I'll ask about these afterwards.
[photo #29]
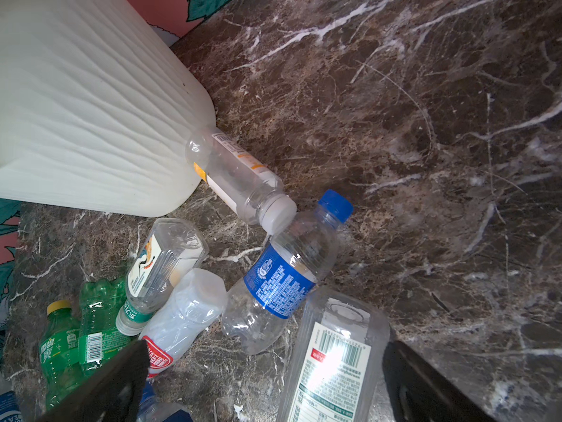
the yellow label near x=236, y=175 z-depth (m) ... 0.241
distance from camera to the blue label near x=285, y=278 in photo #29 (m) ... 0.200
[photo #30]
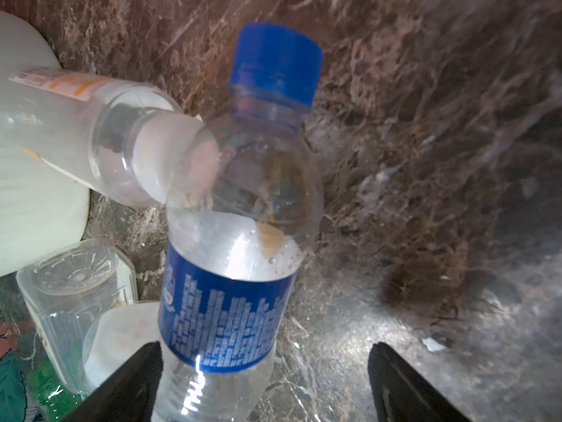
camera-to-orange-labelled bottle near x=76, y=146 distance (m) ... 0.103
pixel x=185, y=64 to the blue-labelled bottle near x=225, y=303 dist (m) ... 0.127
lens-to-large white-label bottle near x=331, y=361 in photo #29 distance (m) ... 0.158
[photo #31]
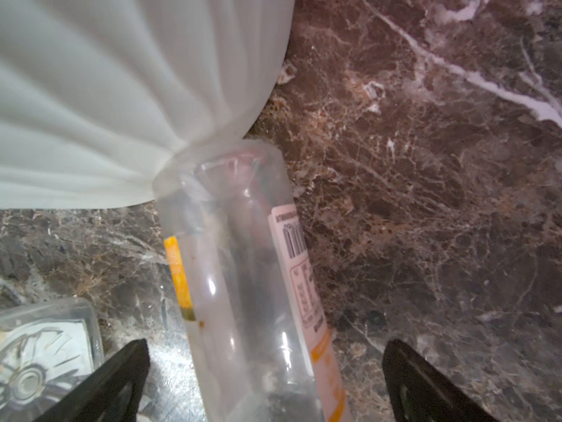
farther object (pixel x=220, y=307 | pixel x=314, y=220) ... pixel x=314, y=220
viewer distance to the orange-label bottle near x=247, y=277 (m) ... 0.079
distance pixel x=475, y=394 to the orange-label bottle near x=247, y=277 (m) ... 0.147
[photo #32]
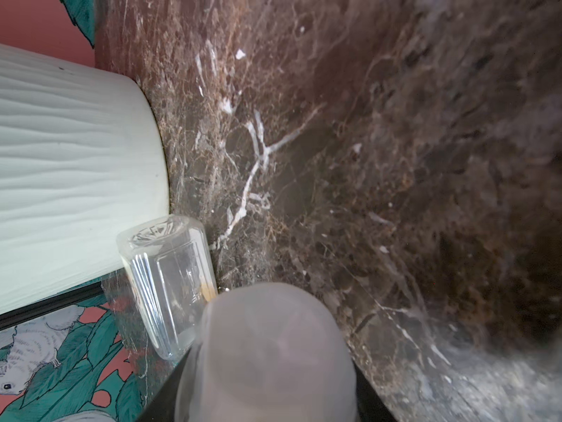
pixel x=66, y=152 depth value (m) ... 0.178
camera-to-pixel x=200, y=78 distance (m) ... 0.181
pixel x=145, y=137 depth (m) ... 0.228
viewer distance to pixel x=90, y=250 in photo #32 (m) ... 0.205
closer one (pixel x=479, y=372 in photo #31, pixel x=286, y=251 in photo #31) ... pixel x=286, y=251 in photo #31
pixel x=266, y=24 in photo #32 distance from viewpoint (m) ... 0.133
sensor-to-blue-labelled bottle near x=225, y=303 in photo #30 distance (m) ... 0.077
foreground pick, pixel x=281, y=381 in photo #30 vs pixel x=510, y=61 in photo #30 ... pixel x=510, y=61 in photo #30
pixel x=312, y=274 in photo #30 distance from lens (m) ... 0.123
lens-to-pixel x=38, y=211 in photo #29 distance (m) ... 0.533
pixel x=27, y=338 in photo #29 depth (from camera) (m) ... 0.455
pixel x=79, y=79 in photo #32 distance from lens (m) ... 0.210
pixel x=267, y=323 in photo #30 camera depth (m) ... 0.087
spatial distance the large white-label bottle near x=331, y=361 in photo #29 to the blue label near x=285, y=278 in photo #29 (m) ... 0.065
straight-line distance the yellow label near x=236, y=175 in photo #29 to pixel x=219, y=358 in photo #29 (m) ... 0.202
